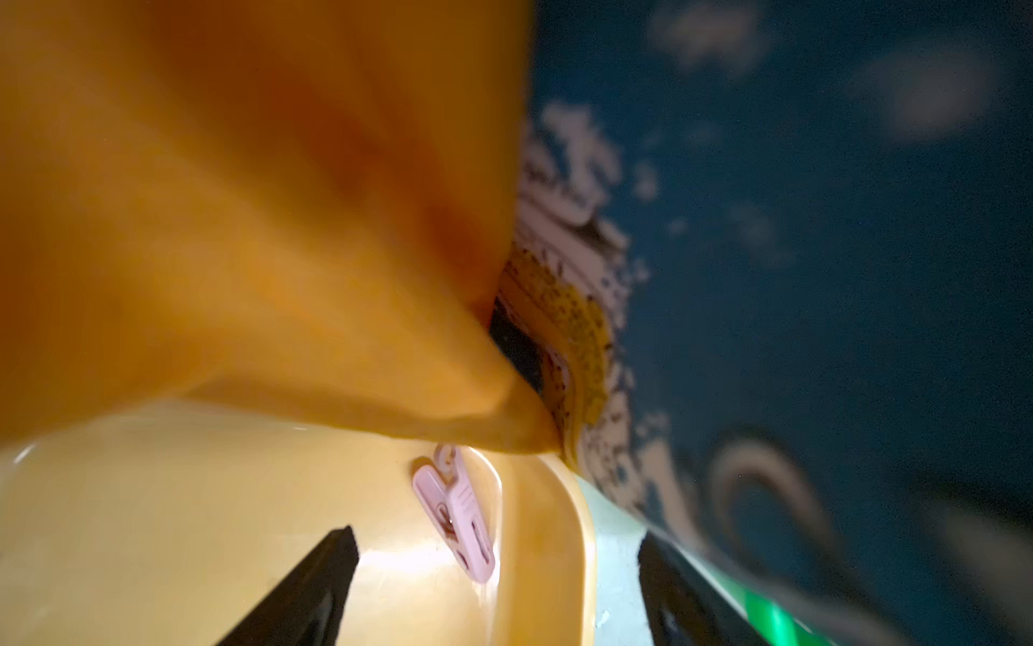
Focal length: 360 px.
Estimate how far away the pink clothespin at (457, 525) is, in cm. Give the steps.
Actual size ≈ 6.4 cm
Opposite edges: (433, 456), (477, 583)
Size in pixels = √((477 − 433)² + (583 − 456)²) = 134 px
Distance from the camera = focal length × actual size ÷ size in pixels = 360 × 6.4 ÷ 134 = 17.2 cm
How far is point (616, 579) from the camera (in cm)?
20.4
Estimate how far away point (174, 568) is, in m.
0.150
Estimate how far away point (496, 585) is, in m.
0.185
